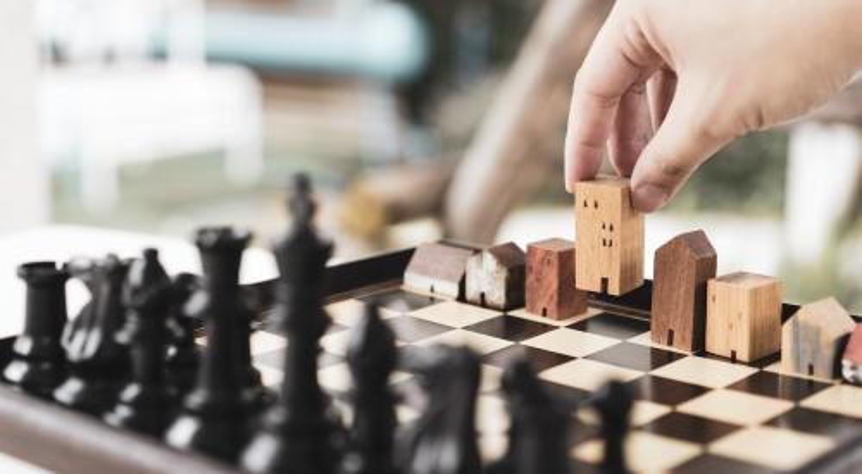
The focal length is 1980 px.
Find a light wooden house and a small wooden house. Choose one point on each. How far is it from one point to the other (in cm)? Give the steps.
Light wooden house: at (743, 316), depth ≈ 74.9 cm
Small wooden house: at (681, 290), depth ≈ 76.8 cm
Gap across the image ≈ 2.3 cm
Depth gap = 76.8 - 74.9 = 1.9 cm
Total distance = sqrt(gap across the image^2 + depth gap^2) = sqrt(2.3^2 + 1.9^2) = 3.0 cm
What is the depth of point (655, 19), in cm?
77.6
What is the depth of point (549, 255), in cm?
81.1
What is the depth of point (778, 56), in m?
0.762
